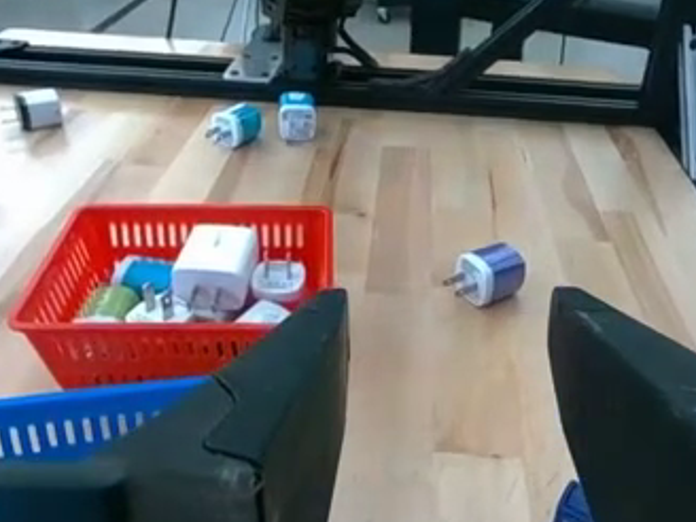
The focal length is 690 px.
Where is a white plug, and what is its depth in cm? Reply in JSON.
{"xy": [217, 262], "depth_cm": 37.6}
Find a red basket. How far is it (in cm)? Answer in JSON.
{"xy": [94, 355], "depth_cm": 33.9}
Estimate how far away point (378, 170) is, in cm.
59.8
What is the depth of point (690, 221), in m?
0.548
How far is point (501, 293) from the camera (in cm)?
43.9
